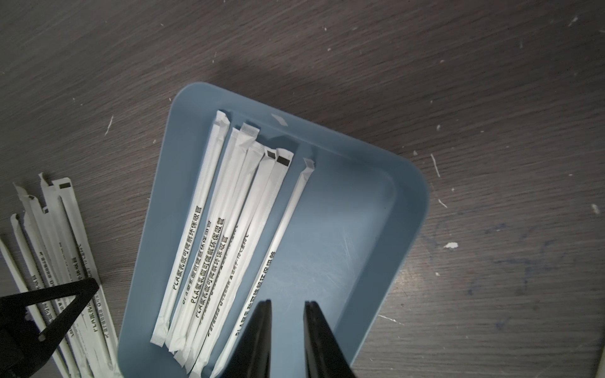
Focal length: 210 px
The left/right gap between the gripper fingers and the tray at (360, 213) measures 0.050 m to the right.
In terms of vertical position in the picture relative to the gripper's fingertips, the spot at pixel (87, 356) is further down.
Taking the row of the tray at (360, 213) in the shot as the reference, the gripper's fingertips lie below it.
